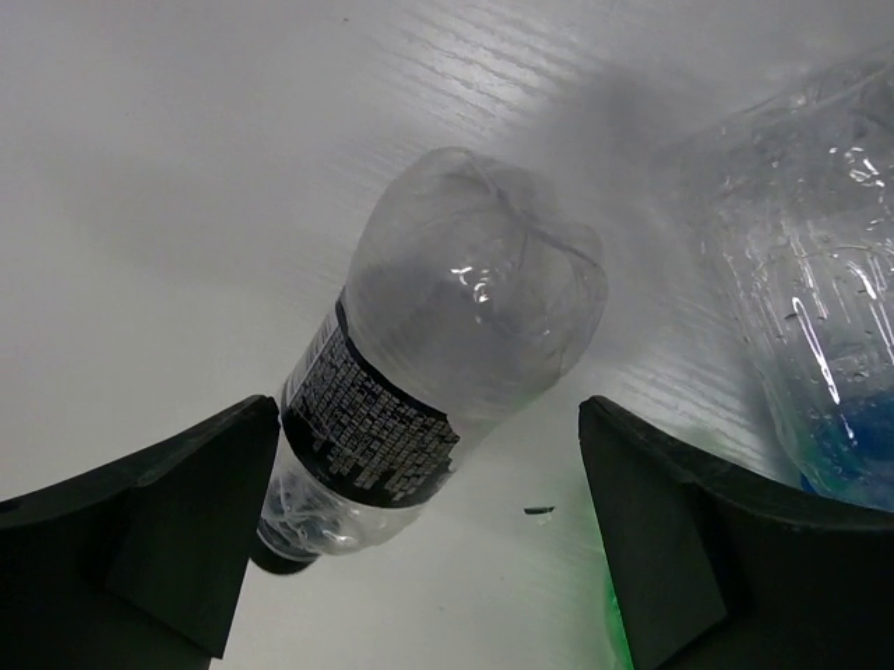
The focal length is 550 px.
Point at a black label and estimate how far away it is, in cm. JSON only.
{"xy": [369, 425], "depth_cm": 13.2}
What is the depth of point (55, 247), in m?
0.205
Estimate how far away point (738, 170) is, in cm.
15.3
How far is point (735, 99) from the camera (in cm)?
14.7
